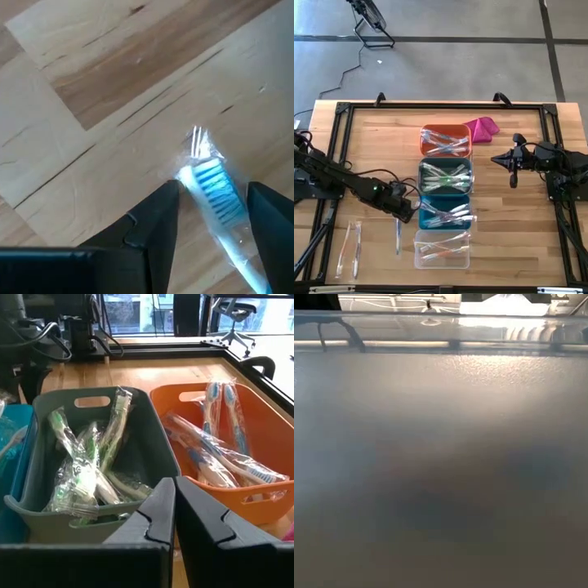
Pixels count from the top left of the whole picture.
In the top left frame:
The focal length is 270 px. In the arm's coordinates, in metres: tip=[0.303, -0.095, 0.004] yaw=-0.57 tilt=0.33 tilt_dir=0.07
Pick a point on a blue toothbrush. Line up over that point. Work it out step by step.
Blue toothbrush: at (216, 196)
Where the gripper would land: (211, 195)
Error right in the image ~ 0.001 m
Error up in the image ~ 0.001 m
Image right, in the arm's axes = (cos(yaw), sin(yaw)) = (cos(-0.57), sin(-0.57)) = (0.842, -0.540)
Image up, in the arm's axes = (-sin(yaw), cos(yaw)) = (0.540, 0.842)
Move = error right * image right + error up * image up = 0.001 * (0.842, -0.540) + 0.001 * (0.540, 0.842) = (0.001, 0.000) m
New position = tip + move = (0.303, -0.095) + (0.001, 0.000) = (0.304, -0.095) m
Length of the move = sqrt(0.001**2 + 0.000**2) = 0.001 m
Lined up already (within 0.02 m)? 0.001 < 0.02, so yes
